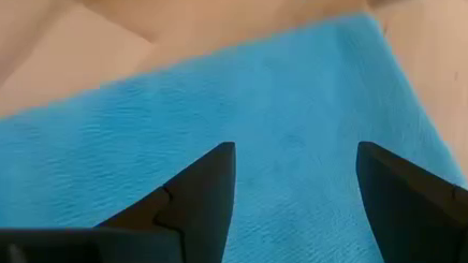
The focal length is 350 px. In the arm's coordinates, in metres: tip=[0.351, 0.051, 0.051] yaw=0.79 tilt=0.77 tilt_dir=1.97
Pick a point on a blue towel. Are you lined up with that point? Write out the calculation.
Blue towel: at (298, 93)
Where the gripper would land if lowered straight down: (247, 176)
Gap right in the picture ≈ 0.026 m
Gap up in the picture ≈ 0.043 m
Picture right, in the arm's axes = (cos(yaw), sin(yaw)) = (cos(0.79), sin(0.79)) = (0.704, 0.710)
Picture up, in the arm's axes = (-sin(yaw), cos(yaw)) = (-0.710, 0.704)
Move = gap right * picture right + gap up * picture up = 0.026 * (0.704, 0.710) + 0.043 * (-0.710, 0.704) = (-0.012, 0.049) m
New position = tip + move = (0.351, 0.051) + (-0.012, 0.049) = (0.339, 0.100) m
Length of the move = sqrt((-0.012)^2 + 0.049^2) = 0.050 m
Lined up (within 0.02 m)? 0.050 >= 0.02, so no
